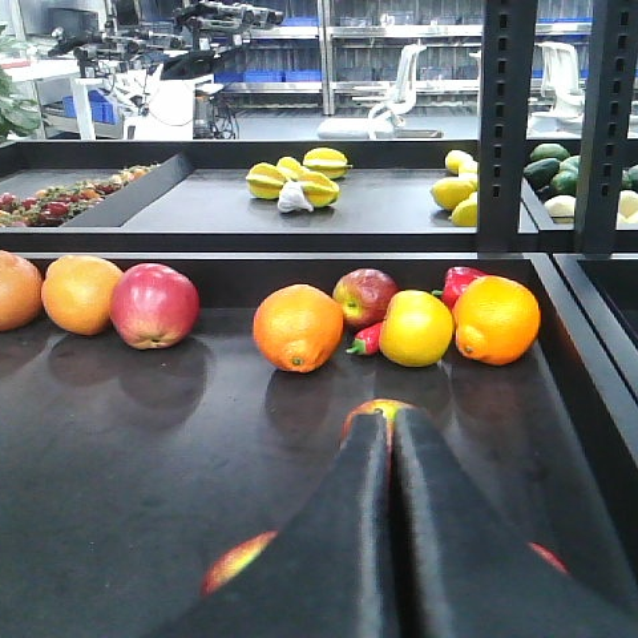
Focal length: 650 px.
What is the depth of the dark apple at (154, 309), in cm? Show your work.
Real size ≈ 9.4 cm
Edges: (154, 263), (154, 347)
Apparent size = 347 - 263 = 84 px
Distance from the camera = focal length * real size / apparent size = 650 * 9.4 / 84 = 72.7 cm
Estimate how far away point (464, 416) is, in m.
0.619
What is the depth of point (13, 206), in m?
1.255
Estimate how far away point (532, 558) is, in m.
0.072
